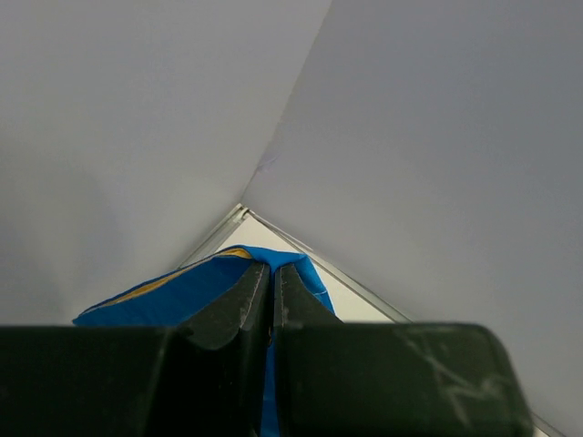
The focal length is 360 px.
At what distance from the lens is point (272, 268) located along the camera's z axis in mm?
130

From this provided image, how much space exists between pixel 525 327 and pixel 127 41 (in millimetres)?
835

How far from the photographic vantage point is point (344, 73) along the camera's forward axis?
1.941ft

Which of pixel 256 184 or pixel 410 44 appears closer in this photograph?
pixel 410 44

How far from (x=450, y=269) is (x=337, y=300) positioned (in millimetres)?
256

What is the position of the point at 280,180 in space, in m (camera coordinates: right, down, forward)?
(-0.017, -0.098, 0.807)

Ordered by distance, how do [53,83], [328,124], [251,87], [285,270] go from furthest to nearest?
[328,124], [251,87], [53,83], [285,270]

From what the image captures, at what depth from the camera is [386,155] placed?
0.645 m

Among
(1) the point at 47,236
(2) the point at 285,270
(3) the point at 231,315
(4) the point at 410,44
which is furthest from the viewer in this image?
(4) the point at 410,44

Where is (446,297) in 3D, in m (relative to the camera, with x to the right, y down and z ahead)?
(0.348, 0.160, 0.774)

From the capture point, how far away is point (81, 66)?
22.7cm

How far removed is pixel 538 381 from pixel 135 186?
92.4cm

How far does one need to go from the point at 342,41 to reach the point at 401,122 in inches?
6.40

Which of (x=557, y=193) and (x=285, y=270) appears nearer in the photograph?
(x=285, y=270)

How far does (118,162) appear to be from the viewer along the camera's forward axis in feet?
1.069

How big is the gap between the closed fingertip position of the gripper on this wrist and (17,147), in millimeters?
195

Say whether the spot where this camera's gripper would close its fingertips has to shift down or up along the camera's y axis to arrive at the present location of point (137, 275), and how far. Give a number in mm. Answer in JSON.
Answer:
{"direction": "down", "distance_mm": 64}

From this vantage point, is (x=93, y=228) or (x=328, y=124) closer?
(x=93, y=228)

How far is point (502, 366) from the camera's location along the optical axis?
1.26 inches

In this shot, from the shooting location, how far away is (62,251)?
0.335 m

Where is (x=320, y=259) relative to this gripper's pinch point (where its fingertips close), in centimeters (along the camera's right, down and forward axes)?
(8.6, 7.0, 74.0)

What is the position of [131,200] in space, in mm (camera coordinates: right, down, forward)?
(-171, -26, 388)

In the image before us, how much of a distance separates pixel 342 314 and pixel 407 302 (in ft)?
0.529

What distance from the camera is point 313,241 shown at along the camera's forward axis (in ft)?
2.855

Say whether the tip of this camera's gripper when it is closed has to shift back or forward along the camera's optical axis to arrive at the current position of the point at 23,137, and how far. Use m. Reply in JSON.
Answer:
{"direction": "forward", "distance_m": 0.074}

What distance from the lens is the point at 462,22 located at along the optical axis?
0.476m

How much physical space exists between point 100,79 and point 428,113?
1.592 ft
